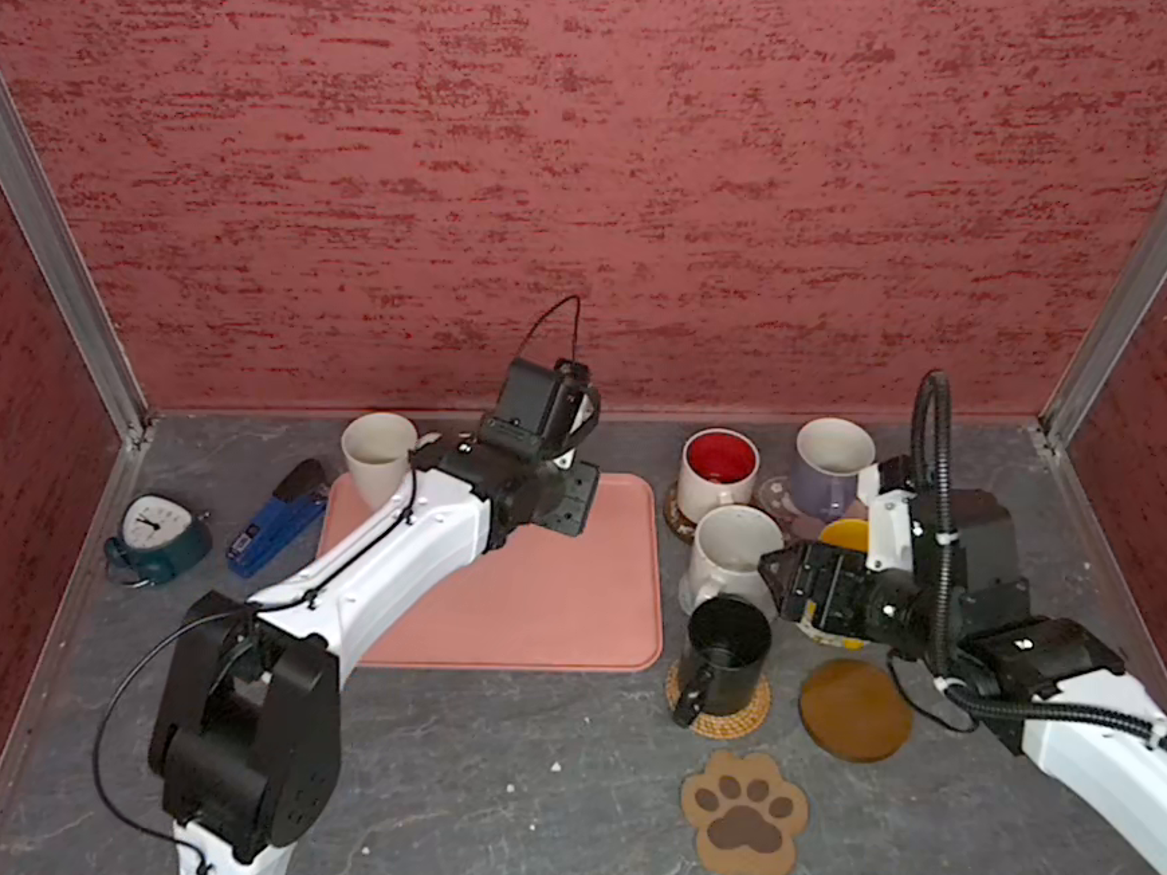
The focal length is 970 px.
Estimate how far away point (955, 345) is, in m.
1.179
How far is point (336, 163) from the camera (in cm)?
99.0
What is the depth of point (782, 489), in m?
1.156
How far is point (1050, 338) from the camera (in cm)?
117.6
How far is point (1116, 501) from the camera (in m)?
1.160
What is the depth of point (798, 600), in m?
0.766
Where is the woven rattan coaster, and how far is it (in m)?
(738, 724), 0.972 m
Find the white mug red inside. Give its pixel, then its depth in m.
(718, 466), 1.087 m
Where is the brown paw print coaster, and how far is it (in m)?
(747, 815), 0.912 m
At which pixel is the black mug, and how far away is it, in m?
(727, 640), 0.965 m
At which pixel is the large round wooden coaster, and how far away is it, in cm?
(855, 710), 97.8 cm
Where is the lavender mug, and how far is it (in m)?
(832, 451), 1.136 m
